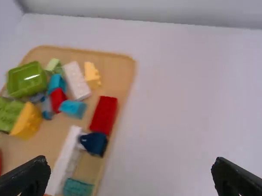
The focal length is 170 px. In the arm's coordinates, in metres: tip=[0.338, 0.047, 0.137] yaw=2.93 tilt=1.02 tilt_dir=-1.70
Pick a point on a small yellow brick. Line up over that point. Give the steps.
Small yellow brick: pixel (92, 74)
Going straight down, the gripper lands at: (146, 191)
Error right in the picture ≈ -0.085 m
Error up in the picture ≈ 0.192 m
Picture right, in the arm's axes = (cos(yaw), sin(yaw)) = (cos(2.93), sin(2.93)) = (-0.978, 0.210)
Picture up, in the arm's axes = (-sin(yaw), cos(yaw)) = (-0.210, -0.978)
Move = error right * picture right + error up * picture up = -0.085 * (-0.978, 0.210) + 0.192 * (-0.210, -0.978) = (0.043, -0.206) m
Target = tip + move = (0.338, 0.047) + (0.043, -0.206) = (0.381, -0.159) m
Length of the move = sqrt(0.043^2 + (-0.206)^2) = 0.210 m
Already lined up (within 0.02 m)? 0.210 >= 0.02, so no
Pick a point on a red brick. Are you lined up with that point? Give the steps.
Red brick: pixel (104, 114)
Going straight down, the gripper lands at: (146, 191)
Error right in the picture ≈ -0.061 m
Error up in the picture ≈ 0.113 m
Picture right, in the arm's axes = (cos(yaw), sin(yaw)) = (cos(2.93), sin(2.93)) = (-0.978, 0.210)
Picture up, in the arm's axes = (-sin(yaw), cos(yaw)) = (-0.210, -0.978)
Move = error right * picture right + error up * picture up = -0.061 * (-0.978, 0.210) + 0.113 * (-0.210, -0.978) = (0.036, -0.123) m
Target = tip + move = (0.338, 0.047) + (0.036, -0.123) = (0.374, -0.076) m
Length of the move = sqrt(0.036^2 + (-0.123)^2) = 0.128 m
Lined up (within 0.02 m)? 0.128 >= 0.02, so no
